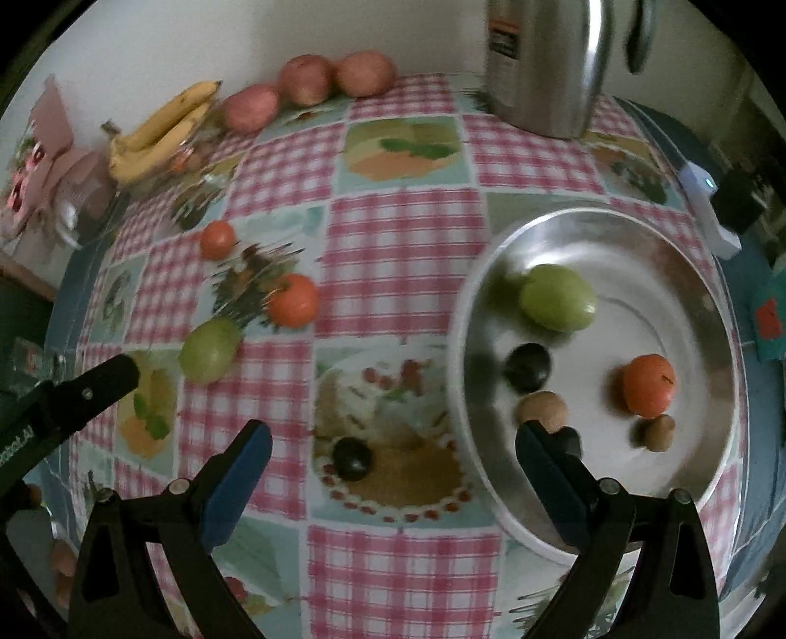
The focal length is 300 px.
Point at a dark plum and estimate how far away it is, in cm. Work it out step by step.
Position in the image: (352, 458)
Endpoints: (331, 459), (373, 459)
Apparent span = 373 - 331 = 42 px
Real span ≈ 2.3 cm
Distance = focal length · real span / apparent span = 300 · 2.3 / 42 = 16.4 cm
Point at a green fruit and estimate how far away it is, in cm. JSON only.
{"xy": [559, 296], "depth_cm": 14.7}
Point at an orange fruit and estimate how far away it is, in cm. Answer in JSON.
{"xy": [647, 377], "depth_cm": 12.8}
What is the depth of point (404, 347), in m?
0.187
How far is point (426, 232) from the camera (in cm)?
20.9
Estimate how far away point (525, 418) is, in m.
0.150
